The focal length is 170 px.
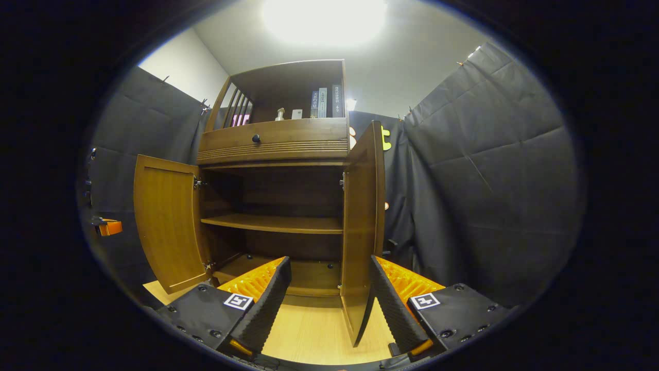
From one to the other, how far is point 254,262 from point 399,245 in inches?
41.27

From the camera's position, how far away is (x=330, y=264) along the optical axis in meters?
0.766

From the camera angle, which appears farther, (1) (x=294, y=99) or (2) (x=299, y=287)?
(1) (x=294, y=99)

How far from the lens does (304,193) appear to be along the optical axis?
0.856 metres

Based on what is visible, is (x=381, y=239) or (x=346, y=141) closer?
(x=381, y=239)

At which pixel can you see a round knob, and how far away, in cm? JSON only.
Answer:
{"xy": [255, 138], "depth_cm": 46.2}

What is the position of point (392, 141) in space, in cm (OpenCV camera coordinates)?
(53.7, -47.0, 132.7)

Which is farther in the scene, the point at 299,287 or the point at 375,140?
the point at 299,287

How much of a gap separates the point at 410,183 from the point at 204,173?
4.228 ft

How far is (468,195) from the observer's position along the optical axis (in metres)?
0.572

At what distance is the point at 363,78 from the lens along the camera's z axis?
1220 millimetres

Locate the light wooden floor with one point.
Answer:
(309, 330)

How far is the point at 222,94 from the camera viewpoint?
1.810ft

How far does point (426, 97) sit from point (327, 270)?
138.8 centimetres

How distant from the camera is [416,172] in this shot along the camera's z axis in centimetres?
110.3

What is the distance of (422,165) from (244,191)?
117.0cm

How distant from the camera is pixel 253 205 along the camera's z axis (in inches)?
33.01

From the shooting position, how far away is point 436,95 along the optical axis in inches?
29.05

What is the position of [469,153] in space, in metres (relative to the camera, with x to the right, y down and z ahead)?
(0.643, -0.187, 0.551)
